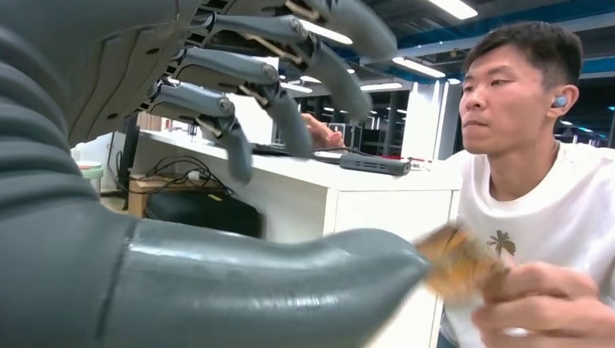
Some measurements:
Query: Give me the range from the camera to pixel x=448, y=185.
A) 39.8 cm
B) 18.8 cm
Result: A)
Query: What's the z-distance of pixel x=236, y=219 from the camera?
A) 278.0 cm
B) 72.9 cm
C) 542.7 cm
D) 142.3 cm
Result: B)
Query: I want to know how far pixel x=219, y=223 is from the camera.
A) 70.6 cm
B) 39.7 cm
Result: A)
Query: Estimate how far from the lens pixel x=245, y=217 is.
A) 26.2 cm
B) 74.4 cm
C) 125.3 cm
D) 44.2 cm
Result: B)
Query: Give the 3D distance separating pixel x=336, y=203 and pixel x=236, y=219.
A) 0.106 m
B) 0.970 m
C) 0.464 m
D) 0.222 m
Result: C)
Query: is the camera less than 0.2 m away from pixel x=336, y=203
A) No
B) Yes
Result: A)
